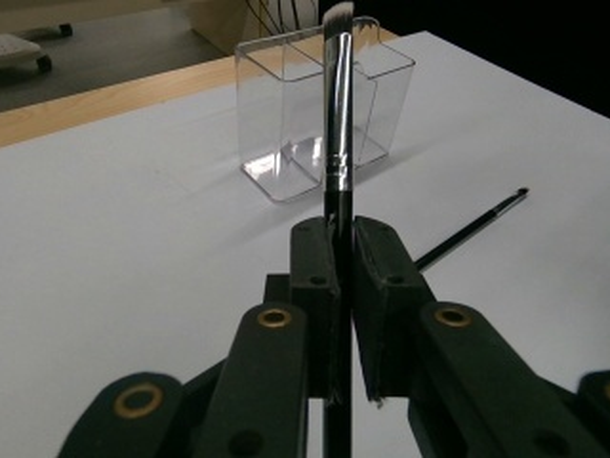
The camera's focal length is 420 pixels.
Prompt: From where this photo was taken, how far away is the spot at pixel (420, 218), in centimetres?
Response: It's roughly 32.1 cm from the lens.

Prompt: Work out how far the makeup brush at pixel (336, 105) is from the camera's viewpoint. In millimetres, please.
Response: Somewhere near 89 mm.

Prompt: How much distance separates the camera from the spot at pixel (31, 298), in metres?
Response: 0.244 m from the camera.

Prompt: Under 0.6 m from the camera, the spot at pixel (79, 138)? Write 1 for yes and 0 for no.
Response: 1

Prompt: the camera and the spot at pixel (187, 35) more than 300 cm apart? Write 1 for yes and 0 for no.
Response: 0

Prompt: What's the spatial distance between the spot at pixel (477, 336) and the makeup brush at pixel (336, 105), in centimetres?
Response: My estimate is 5.4 cm.

